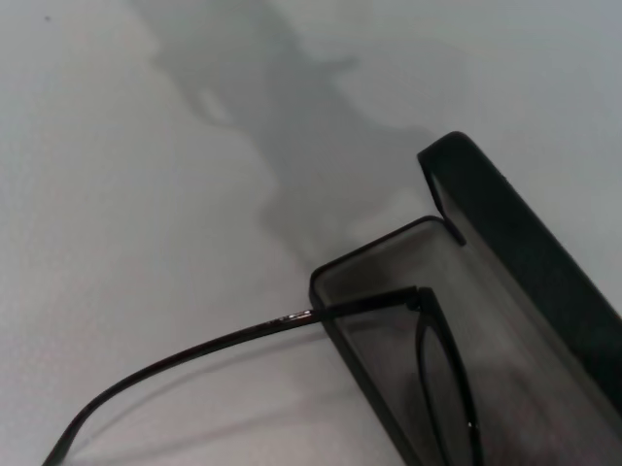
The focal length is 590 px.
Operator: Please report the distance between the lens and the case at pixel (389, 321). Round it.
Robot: Around 23 centimetres.
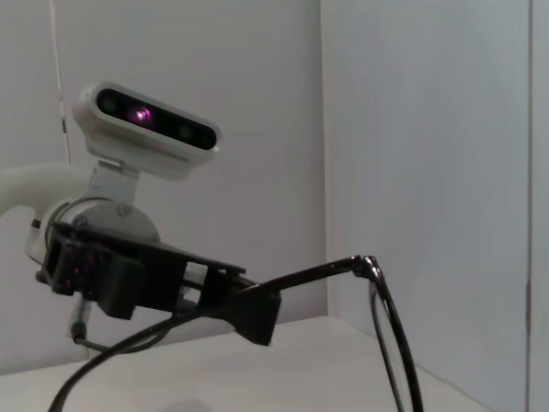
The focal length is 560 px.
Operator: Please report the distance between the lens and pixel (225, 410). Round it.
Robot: Around 63 centimetres.
